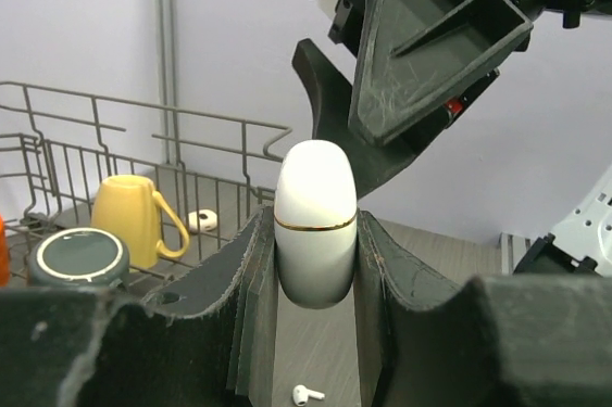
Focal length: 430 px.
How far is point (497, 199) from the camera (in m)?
0.76
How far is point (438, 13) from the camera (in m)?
0.17
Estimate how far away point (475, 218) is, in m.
0.78
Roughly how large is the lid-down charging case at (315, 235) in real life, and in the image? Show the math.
Physical size ≈ 4.8 cm
Opposite edges: (315, 140), (315, 308)
Size in pixels = 308 − 140 = 168 px
